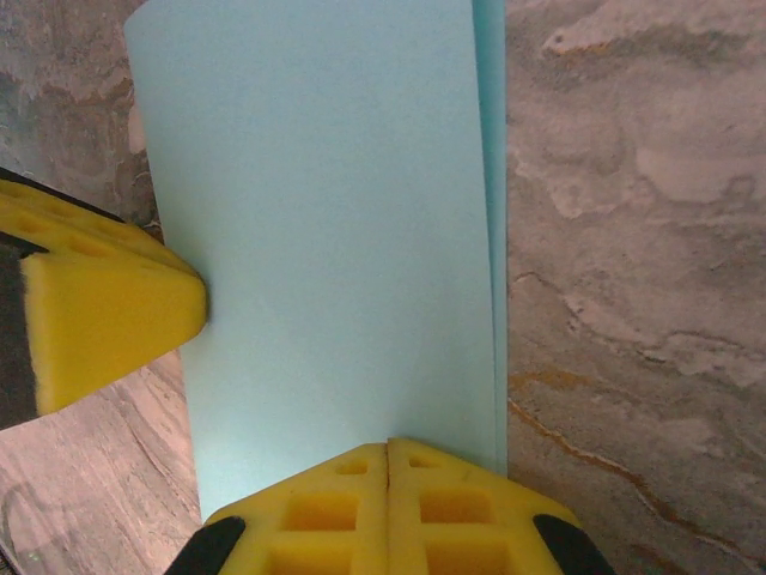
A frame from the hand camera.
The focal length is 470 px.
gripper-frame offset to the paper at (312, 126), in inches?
0.6 inches left, 2.4 inches up, 1.1 inches forward

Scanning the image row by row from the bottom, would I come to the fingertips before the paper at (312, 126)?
yes

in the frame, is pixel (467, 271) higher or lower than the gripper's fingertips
higher

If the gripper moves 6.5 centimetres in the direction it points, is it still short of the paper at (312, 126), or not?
no

